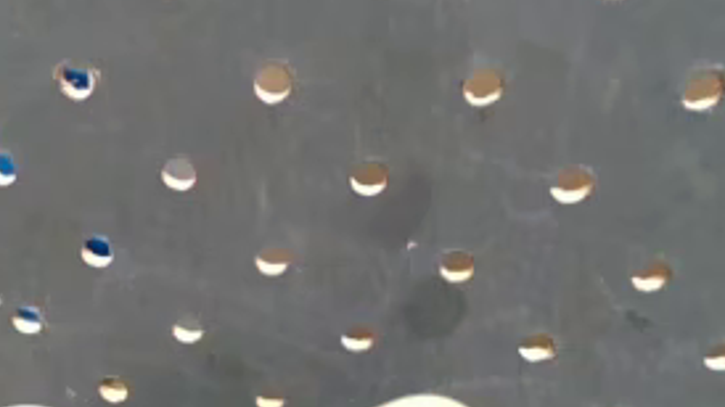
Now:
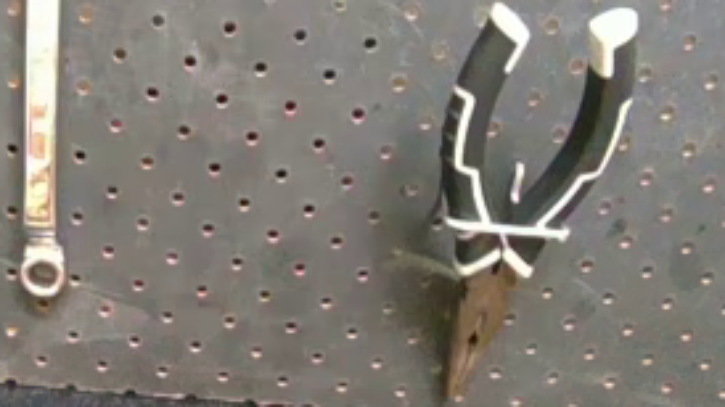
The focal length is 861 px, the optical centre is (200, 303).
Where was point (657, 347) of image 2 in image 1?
out of view
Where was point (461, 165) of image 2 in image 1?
out of view
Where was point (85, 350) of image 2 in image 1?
out of view
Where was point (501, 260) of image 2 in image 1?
out of view
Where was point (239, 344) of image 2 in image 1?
out of view
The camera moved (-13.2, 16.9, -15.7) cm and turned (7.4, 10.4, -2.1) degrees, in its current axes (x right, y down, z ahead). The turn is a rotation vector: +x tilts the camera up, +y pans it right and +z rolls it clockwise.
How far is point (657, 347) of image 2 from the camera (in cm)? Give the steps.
Same point in image 1: out of view, so can't triangulate
Depth by eye ≈ 36.5 cm
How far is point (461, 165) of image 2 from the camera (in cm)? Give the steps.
Same point in image 1: out of view, so can't triangulate
Depth by eye ≈ 30.1 cm
